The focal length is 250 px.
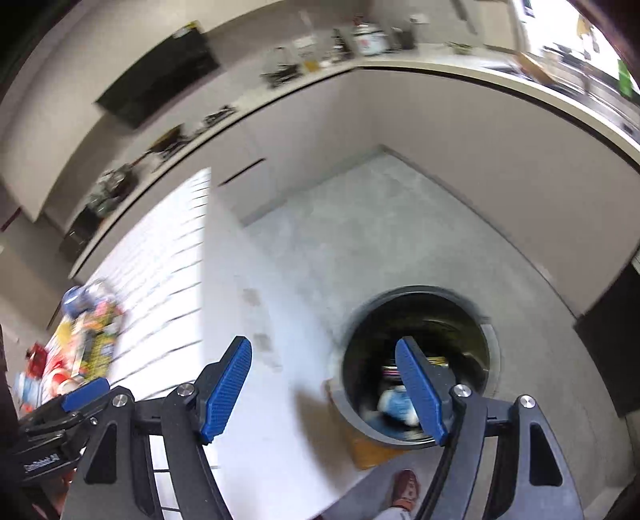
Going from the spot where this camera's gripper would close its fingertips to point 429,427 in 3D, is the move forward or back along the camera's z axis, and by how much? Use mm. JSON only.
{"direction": "back", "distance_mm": 62}

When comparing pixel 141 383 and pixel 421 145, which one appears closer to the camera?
pixel 141 383

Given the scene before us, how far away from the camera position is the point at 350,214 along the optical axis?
1.536m

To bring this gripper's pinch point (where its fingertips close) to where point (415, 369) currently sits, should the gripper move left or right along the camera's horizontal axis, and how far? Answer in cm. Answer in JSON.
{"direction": "right", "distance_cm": 3.6}

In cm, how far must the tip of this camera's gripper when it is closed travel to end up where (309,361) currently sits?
53.3

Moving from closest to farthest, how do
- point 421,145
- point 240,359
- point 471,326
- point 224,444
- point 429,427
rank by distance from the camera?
point 429,427 → point 240,359 → point 224,444 → point 471,326 → point 421,145

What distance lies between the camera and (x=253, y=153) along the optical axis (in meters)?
1.469

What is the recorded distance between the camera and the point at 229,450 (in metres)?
0.158

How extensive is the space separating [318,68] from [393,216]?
1.332 meters

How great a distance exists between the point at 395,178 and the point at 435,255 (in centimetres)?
73.1

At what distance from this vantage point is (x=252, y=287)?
0.522 metres

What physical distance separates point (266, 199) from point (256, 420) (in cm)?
174.0

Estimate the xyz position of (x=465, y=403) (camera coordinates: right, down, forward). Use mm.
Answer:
(47, 42, 63)

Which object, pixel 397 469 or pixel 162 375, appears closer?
pixel 162 375

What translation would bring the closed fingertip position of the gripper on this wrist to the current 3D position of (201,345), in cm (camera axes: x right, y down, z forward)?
(-11.5, 2.9, 7.6)

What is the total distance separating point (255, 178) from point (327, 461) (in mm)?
1704

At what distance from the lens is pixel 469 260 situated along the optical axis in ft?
3.452

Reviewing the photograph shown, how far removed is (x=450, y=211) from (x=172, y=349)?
1.444 meters

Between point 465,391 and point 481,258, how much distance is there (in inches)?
47.91

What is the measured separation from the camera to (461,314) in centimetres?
33.3

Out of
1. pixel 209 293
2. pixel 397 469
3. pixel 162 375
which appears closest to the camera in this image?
pixel 162 375

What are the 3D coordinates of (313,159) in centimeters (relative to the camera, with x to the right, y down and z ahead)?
(-6.7, -85.4, 166.7)

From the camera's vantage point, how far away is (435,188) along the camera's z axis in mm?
1391

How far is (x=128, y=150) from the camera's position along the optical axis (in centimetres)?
142.1

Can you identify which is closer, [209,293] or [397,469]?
[209,293]

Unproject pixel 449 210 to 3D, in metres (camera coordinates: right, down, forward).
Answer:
(0.739, -0.379, 1.256)

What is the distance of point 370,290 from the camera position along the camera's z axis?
3.890 ft
